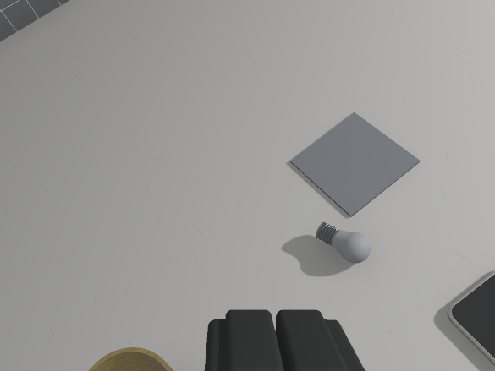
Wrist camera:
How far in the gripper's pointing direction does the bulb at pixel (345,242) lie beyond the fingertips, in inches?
11.4 inches

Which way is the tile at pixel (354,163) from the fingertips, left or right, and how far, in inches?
4.7 inches right

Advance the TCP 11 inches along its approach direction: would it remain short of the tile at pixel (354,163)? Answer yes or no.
yes

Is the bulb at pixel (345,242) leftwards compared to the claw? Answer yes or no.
no

